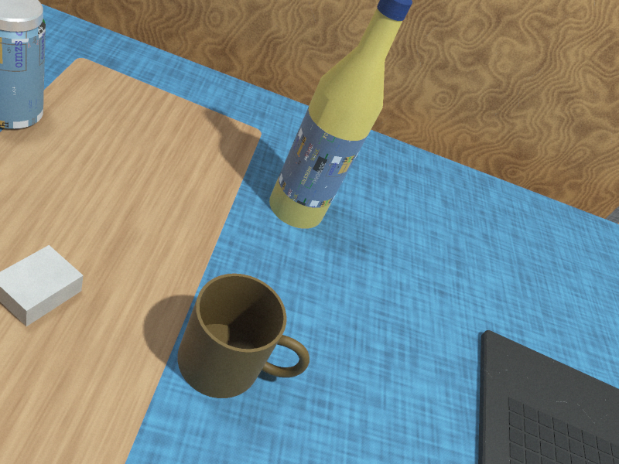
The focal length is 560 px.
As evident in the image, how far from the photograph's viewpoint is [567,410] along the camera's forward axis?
66.1 centimetres

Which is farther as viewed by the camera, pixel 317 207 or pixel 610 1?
pixel 610 1

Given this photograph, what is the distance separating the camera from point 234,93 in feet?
2.861

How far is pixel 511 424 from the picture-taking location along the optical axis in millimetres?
616

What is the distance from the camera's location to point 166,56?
0.874 meters

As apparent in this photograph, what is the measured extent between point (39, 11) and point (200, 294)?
35.4 cm

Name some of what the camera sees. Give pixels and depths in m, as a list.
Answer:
- block (38, 284): 0.514 m
- bottle (336, 123): 0.608 m
- mug (237, 325): 0.579 m

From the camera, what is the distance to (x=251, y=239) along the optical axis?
0.681 metres

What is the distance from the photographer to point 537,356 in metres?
0.703

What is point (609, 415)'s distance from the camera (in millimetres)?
679

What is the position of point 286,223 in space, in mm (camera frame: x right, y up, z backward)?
(-29, 10, -721)

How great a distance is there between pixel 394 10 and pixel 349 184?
31.8 cm

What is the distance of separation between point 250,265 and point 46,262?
218 mm

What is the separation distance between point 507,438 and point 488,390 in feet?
0.184

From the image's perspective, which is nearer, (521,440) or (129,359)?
(129,359)

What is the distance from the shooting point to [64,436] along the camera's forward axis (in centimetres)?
46.2

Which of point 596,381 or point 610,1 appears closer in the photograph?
point 596,381

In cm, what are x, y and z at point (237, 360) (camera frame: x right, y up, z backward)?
(-6.2, -11.1, -48.2)
